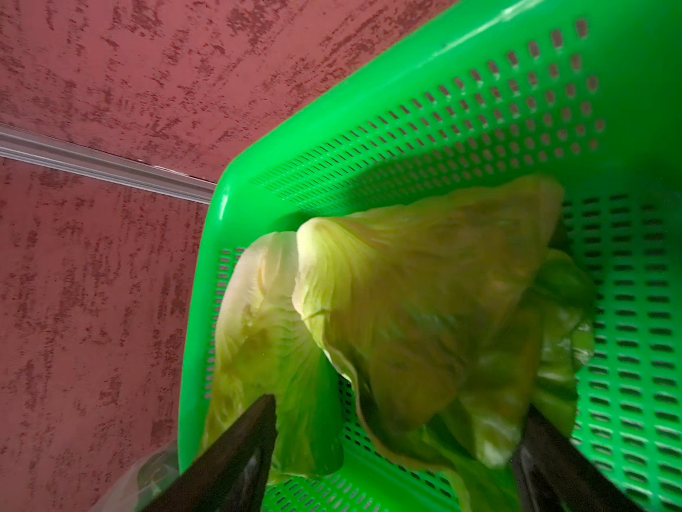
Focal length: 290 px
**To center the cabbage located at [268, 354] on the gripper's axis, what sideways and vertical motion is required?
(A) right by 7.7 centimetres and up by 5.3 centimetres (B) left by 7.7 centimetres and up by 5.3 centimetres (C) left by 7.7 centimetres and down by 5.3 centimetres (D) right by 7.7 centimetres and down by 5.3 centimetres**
(C)

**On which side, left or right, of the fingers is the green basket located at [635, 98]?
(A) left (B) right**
(B)

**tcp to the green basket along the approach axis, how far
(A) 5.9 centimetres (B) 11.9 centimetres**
(A)

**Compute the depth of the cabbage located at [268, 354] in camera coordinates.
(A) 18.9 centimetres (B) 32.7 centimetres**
(A)

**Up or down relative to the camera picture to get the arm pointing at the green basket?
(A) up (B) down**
(A)

